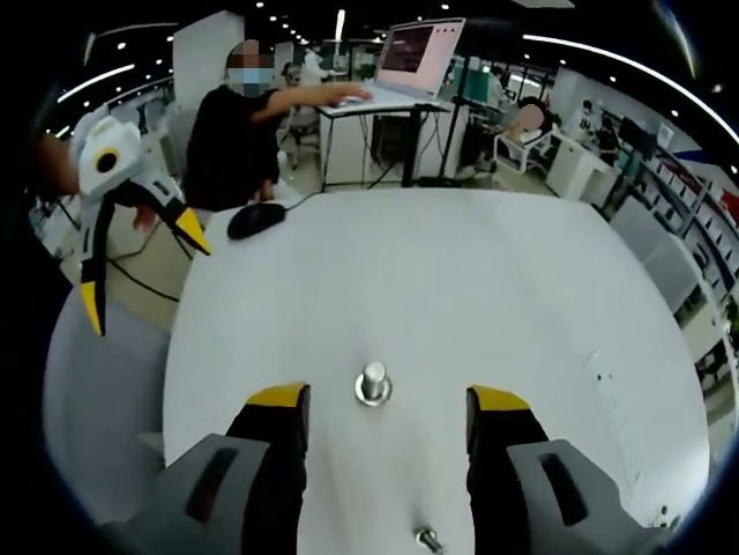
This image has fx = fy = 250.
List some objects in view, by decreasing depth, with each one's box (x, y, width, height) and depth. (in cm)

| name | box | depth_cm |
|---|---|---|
| gray chair | [288, 106, 32, 64] | 203.0 |
| gray chair | [494, 131, 59, 44] | 156.8 |
| white desk | [320, 101, 149, 84] | 138.9 |
| black computer mouse | [227, 204, 59, 36] | 35.8 |
| white desk | [163, 190, 546, 365] | 30.2 |
| metal washer | [354, 372, 39, 35] | 23.2 |
| silver metal bolt | [354, 362, 37, 45] | 19.3 |

